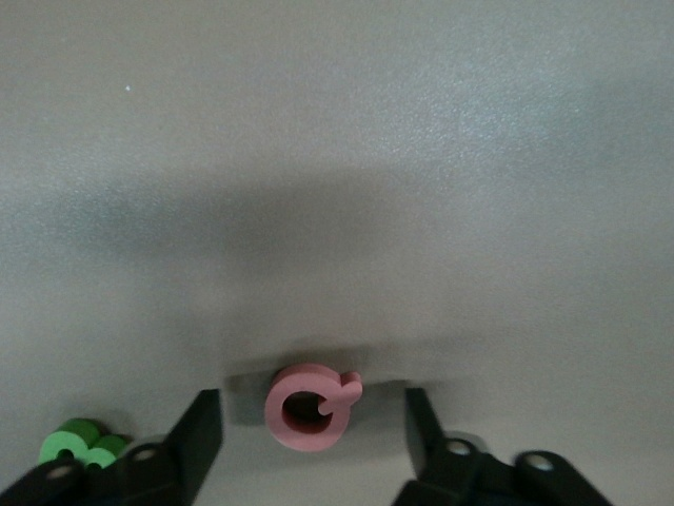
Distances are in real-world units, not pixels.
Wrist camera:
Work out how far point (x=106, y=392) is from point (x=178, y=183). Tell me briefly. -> Close to 8.8 cm.
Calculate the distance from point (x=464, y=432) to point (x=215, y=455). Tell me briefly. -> Close to 9.6 cm.
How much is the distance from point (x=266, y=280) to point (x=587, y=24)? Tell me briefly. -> Around 13.8 cm.
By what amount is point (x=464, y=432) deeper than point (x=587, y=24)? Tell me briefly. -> It's 3.0 cm deeper.
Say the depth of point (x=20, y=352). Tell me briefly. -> I'd estimate 15.7 cm.
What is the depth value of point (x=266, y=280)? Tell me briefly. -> Somewhere near 15.0 cm.
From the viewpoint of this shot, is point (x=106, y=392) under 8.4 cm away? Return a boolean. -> false
